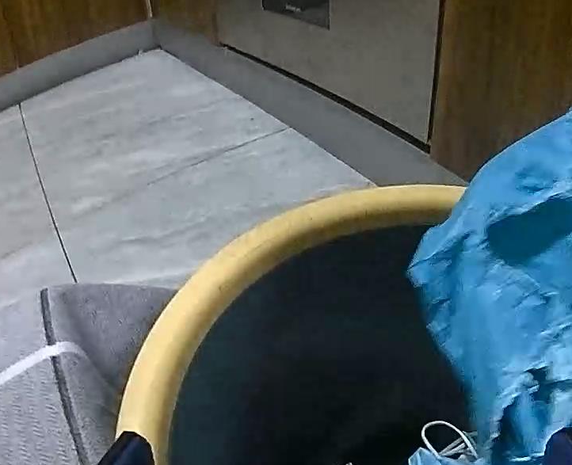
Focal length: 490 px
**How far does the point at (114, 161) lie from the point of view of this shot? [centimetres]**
approx. 86.5 cm

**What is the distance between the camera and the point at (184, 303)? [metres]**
approx. 0.202 m

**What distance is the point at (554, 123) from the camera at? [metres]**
approx. 0.180 m

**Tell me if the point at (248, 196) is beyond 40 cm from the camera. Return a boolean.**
true

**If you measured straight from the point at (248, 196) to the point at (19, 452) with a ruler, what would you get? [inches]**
approx. 22.3 in

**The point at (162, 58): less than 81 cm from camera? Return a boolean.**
false

